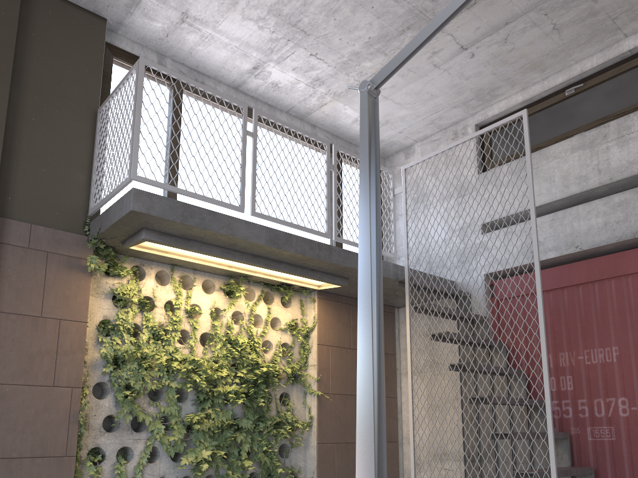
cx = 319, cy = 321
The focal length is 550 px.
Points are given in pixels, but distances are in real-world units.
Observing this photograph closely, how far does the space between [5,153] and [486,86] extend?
4522 mm

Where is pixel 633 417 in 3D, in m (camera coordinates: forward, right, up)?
(4.61, 2.65, -0.81)

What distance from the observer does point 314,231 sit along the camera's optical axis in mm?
4738

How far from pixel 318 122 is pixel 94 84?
258 centimetres

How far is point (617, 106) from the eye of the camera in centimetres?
503

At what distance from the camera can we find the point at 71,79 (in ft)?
14.6

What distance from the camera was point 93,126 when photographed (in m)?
4.50

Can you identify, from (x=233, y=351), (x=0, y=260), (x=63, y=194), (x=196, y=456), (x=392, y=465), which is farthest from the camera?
(x=392, y=465)

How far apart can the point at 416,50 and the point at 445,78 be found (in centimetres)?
430

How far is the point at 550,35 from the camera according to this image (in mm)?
4914

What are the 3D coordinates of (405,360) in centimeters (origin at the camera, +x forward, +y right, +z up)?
(643, 102, -46)

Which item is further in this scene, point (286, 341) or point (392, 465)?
point (392, 465)

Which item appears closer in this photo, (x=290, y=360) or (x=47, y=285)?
(x=47, y=285)

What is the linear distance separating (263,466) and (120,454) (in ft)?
4.34

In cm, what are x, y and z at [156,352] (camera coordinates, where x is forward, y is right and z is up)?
(468, -139, -27)

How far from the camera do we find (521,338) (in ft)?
18.0

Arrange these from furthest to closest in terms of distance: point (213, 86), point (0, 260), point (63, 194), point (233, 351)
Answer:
point (213, 86), point (233, 351), point (63, 194), point (0, 260)

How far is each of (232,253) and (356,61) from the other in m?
2.35

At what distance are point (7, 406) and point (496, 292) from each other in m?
4.56

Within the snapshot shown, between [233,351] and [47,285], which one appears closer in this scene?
[47,285]

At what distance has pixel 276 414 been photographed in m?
5.41

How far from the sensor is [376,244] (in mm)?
1676

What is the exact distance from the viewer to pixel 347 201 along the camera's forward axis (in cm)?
660
